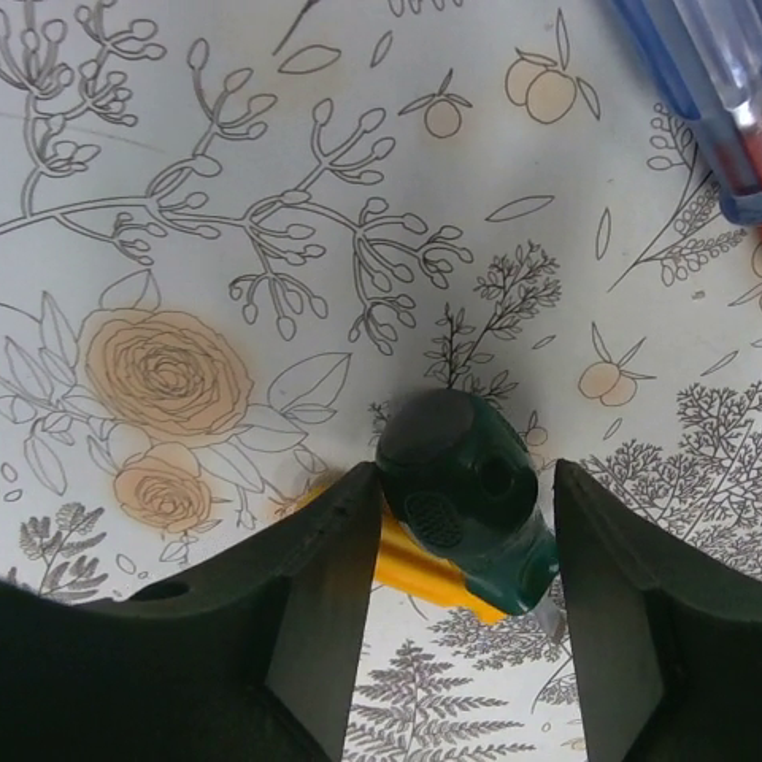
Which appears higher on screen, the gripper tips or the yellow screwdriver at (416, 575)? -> The gripper tips.
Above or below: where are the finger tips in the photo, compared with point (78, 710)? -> Above.
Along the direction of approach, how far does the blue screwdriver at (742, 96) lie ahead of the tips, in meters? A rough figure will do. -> Approximately 0.02 m.
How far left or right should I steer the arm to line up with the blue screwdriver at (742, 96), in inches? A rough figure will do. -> Right 2 in.
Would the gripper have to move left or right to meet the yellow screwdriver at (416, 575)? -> Left.
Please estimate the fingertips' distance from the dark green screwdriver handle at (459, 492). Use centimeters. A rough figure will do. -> Approximately 2 cm.
